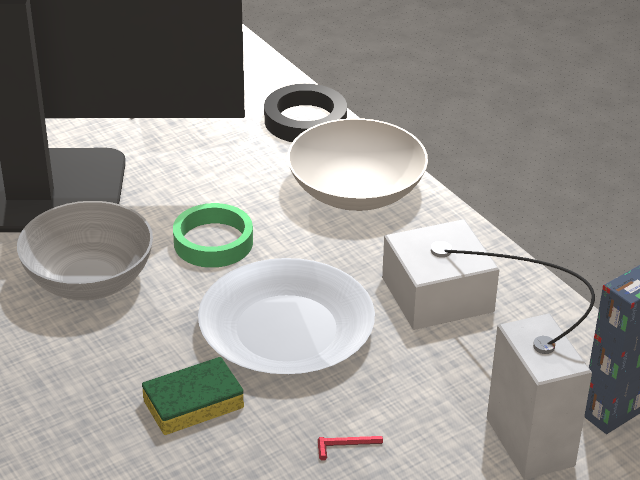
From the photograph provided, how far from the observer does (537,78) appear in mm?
3252

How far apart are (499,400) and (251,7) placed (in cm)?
223.3

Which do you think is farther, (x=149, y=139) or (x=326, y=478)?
(x=149, y=139)

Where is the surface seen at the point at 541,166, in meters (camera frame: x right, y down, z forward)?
(0.464, -0.154, 2.974)

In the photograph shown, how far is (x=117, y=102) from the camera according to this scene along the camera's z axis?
5.539ft

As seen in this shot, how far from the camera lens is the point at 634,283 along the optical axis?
1367 millimetres

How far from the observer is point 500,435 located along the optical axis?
1437 mm

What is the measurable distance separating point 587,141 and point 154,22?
1619mm

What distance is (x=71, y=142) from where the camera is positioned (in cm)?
185.9

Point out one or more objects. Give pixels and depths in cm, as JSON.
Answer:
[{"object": "bowl", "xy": [85, 249], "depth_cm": 166.8}, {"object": "plate", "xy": [286, 316], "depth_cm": 158.5}]

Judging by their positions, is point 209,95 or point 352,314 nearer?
point 352,314

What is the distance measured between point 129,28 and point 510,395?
61.3cm

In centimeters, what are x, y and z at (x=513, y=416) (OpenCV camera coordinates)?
(19.0, 17.3, 139.3)

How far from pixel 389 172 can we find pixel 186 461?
53.9cm

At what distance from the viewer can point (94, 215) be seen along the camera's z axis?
1.67 m

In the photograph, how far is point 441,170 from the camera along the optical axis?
2.96 meters

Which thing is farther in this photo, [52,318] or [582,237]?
[582,237]

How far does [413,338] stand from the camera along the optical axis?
156.4cm
